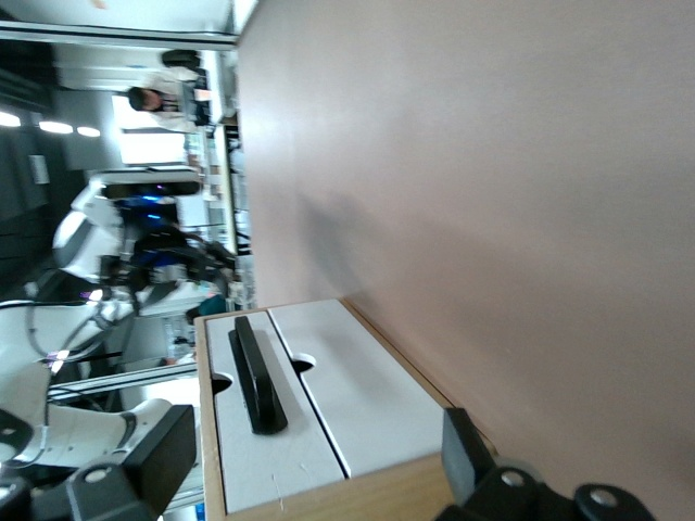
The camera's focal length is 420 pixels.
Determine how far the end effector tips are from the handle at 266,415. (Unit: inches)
About 7.6 inches.
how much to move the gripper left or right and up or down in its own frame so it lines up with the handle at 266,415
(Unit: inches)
2.2 inches left, 3.3 inches down.
